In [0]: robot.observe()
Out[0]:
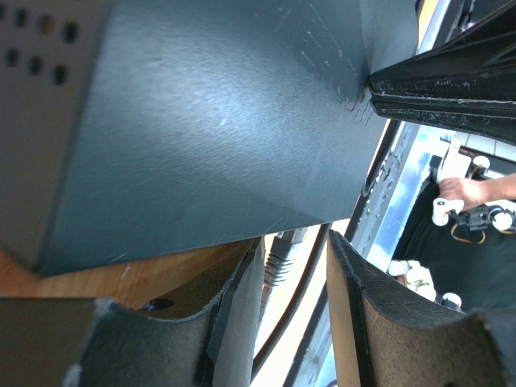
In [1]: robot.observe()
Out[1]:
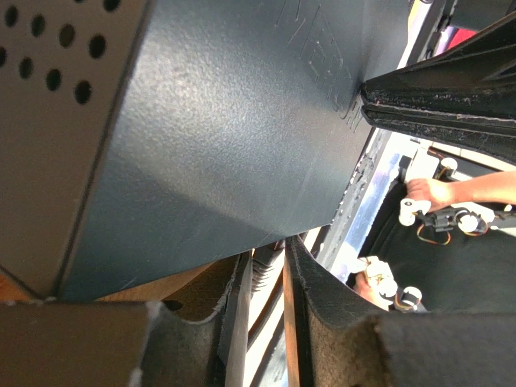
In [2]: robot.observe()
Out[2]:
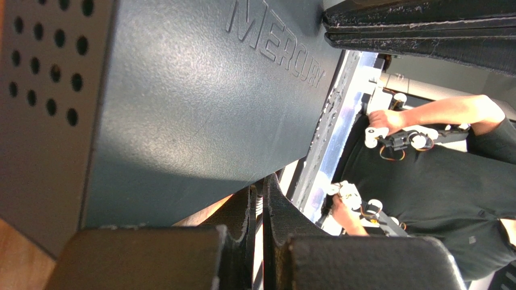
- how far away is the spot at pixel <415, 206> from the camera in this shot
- ~83.8 cm
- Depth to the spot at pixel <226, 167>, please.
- ~8.3 cm
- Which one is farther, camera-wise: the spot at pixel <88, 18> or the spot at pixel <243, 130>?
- The spot at pixel <243, 130>
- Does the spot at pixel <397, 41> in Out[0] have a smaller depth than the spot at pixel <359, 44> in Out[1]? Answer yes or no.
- No
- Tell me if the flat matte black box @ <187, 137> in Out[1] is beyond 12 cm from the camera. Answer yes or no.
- No
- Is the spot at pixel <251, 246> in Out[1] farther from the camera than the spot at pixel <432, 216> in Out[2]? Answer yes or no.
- No
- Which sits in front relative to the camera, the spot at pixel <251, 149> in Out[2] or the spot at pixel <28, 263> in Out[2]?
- The spot at pixel <28, 263> in Out[2]
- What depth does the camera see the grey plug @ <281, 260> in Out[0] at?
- ~15.0 cm
